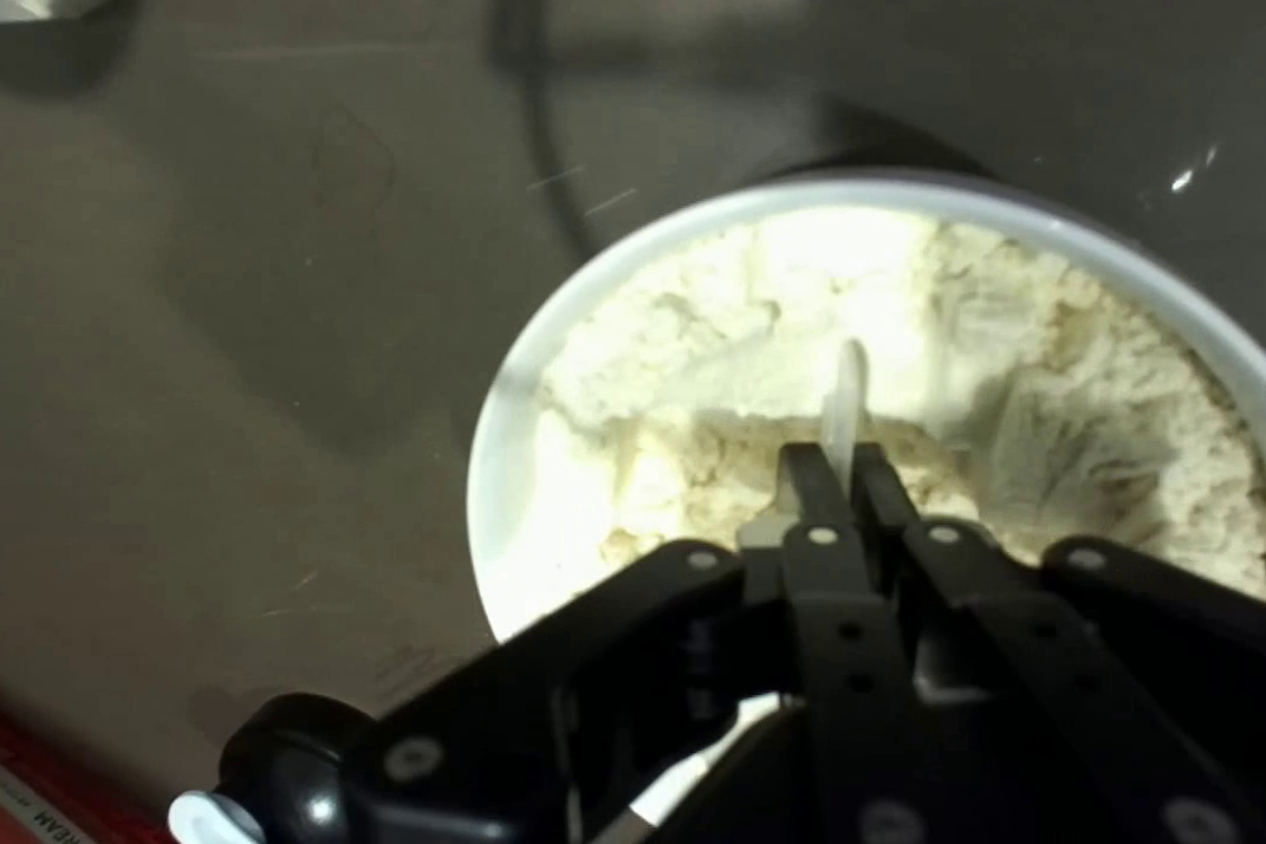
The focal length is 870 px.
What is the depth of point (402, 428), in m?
0.272
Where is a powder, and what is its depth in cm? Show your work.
Pixel: (1058, 429)
Endpoints: (540, 411), (1229, 404)
Size in pixels = √((1229 - 540)² + (411 - 404)²) = 689 px
Actual size ≈ 12.5 cm
Depth = focal length × actual size / size in pixels = 870 × 12.5 / 689 = 15.8 cm
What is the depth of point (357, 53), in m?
0.225
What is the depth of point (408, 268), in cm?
24.7
